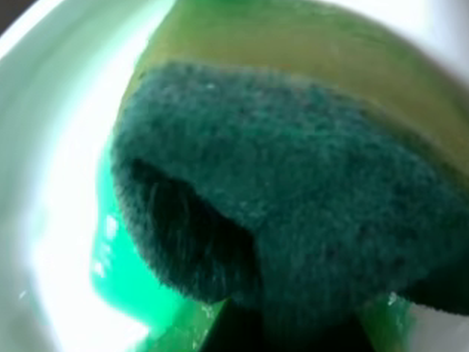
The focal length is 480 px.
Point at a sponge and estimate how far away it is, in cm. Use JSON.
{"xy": [318, 196], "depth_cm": 7.0}
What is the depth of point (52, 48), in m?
0.077
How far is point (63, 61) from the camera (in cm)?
7.8
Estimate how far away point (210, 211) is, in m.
0.078
